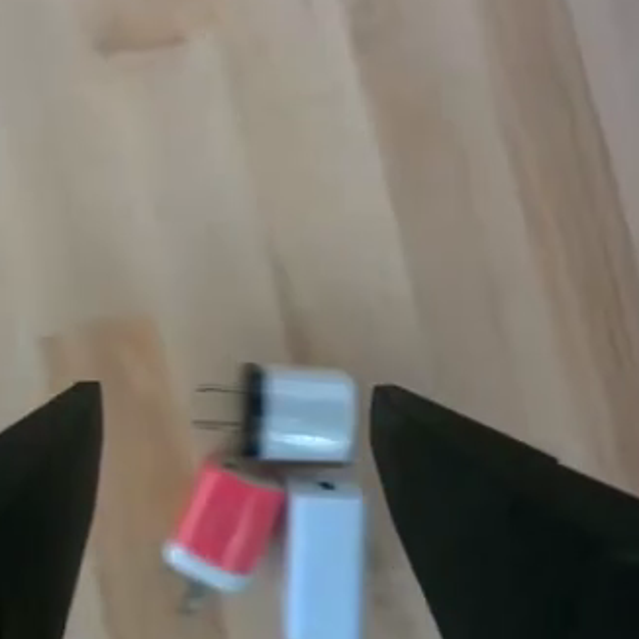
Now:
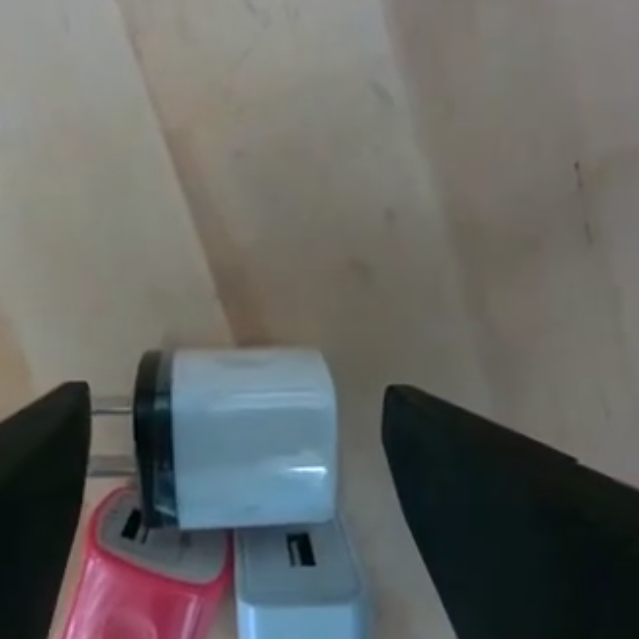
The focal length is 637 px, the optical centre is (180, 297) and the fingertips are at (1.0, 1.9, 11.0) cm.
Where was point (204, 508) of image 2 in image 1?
[279, 449]
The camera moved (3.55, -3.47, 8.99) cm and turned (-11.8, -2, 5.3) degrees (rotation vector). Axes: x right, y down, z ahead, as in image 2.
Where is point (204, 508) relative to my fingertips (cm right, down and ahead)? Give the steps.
Same point in image 1: (279, 449)
Lens distortion: small
Without the rotation = (279, 449) rotated by (11.8, 2, -5.3) degrees = (307, 305)
Disparity in y = 305 - 508 = -203 px
Pixels from centre = 305 - 297 = 8 px
Depth = (focal length * move down - pixels from centre * move ahead) / disparity = (637 * (-3.47) - 8 * 8.99) / (-203) = (-2210.39 - 71.92) / (-203) = -2282.31 / (-203) = 11.2 cm
Right of the camera = (x - centre x) * depth / focal length = (204 - 180) * 11.2 / 637 = 0.4 cm
Down from the camera = (y - centre y) * depth / focal length = (508 - 297) * 11.2 / 637 = 3.7 cm
Offset = (right, down, depth) - fingertips = (0.4, 3.7, 11.2) - (1.0, 1.9, 11.0) = (-0.6, 1.8, 0.2) cm
Between the fingers? maybe
